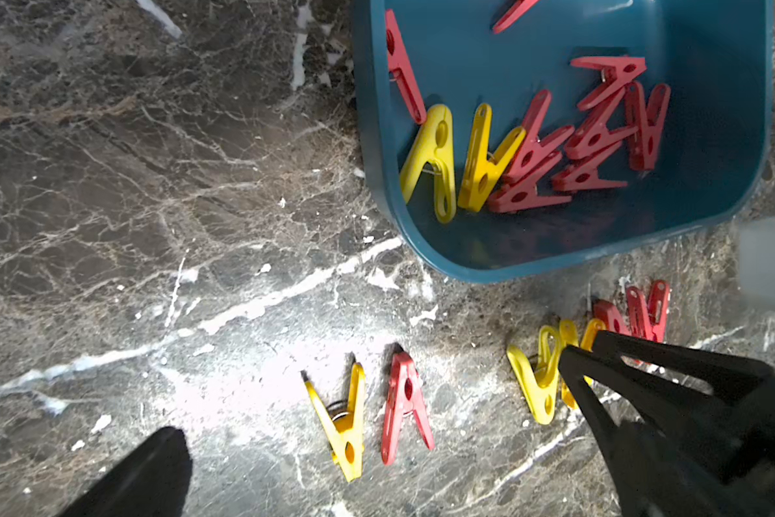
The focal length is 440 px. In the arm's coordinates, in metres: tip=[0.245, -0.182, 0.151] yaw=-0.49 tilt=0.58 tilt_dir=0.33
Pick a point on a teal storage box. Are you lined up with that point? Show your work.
Teal storage box: at (727, 20)
Going straight down, the gripper lands at: (284, 288)
Gap right in the image ≈ 0.260 m
Gap up in the image ≈ 0.140 m
Image right, in the arm's axes = (cos(yaw), sin(yaw)) = (cos(-0.49), sin(-0.49)) = (0.882, -0.471)
Image up, in the arm's axes = (-sin(yaw), cos(yaw)) = (0.471, 0.882)
Move = gap right × image right + gap up × image up = 0.260 × (0.882, -0.471) + 0.140 × (0.471, 0.882) = (0.295, 0.001) m
New position = tip + move = (0.245, -0.182) + (0.295, 0.001) = (0.540, -0.181) m
Length of the move = √(0.295² + 0.001²) = 0.295 m
Lined up (within 0.02 m)? 0.295 ≥ 0.02, so no
